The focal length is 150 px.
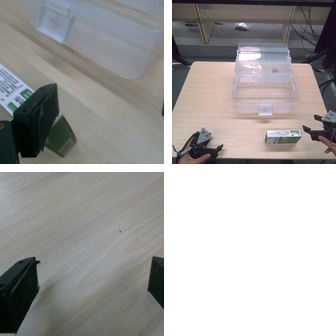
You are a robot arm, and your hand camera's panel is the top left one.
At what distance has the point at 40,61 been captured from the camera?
290 millimetres

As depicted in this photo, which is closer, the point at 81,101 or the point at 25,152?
the point at 25,152

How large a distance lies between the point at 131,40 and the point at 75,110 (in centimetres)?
12.8

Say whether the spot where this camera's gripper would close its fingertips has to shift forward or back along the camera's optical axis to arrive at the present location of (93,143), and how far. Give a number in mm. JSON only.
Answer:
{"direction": "forward", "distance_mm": 86}

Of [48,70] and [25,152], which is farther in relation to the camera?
[48,70]

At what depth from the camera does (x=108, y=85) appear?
0.809ft

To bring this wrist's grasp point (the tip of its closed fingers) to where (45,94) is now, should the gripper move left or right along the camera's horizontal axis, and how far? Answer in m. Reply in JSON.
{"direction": "left", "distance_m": 0.040}

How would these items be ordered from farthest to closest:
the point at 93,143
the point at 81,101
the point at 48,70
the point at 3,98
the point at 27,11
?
the point at 27,11 > the point at 48,70 > the point at 81,101 > the point at 93,143 > the point at 3,98

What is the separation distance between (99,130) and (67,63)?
13.8 cm

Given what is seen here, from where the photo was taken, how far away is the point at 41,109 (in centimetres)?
7.4

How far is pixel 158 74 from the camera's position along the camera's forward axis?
25.2 centimetres

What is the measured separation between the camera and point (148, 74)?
0.829ft

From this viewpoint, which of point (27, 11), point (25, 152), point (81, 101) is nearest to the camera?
point (25, 152)

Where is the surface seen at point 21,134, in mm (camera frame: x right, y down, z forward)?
(-27, 24, 68)

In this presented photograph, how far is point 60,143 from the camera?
160 millimetres

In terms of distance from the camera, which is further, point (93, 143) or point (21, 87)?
point (93, 143)

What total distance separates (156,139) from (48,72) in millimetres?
204

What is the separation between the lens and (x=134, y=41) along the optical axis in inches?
7.49

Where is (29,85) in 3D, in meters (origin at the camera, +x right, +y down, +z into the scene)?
(-0.089, 0.005, 0.260)

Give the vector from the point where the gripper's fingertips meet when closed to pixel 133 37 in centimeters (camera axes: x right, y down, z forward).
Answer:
(4.7, -6.6, 7.6)

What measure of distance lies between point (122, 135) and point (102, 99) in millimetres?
62

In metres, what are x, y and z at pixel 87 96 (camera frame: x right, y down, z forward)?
(0.009, 0.023, 0.238)

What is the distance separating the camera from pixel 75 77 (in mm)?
262

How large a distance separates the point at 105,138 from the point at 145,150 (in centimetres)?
5.4

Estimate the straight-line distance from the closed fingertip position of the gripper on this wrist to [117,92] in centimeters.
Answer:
13.3

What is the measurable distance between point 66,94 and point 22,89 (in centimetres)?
10.8

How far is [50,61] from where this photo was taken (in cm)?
28.8
